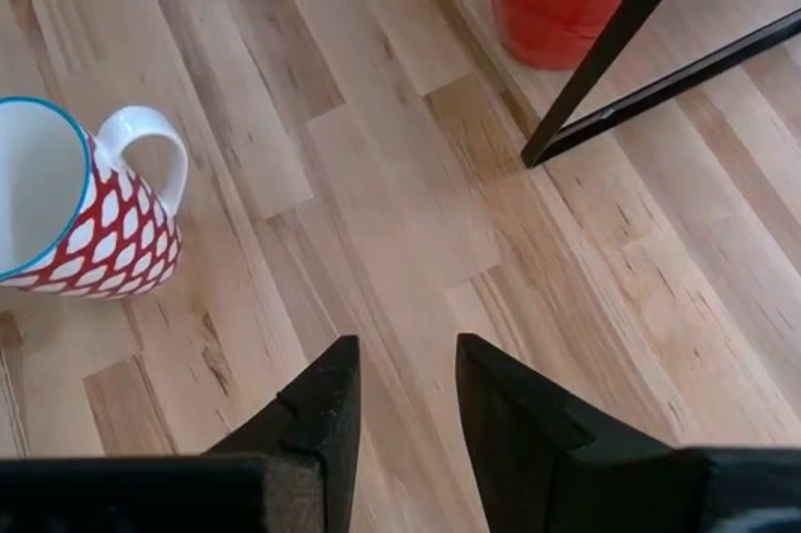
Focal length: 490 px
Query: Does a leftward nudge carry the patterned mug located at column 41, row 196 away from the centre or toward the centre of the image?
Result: away from the centre
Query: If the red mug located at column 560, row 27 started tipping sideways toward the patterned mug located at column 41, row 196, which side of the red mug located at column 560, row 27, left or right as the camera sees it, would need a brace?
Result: left
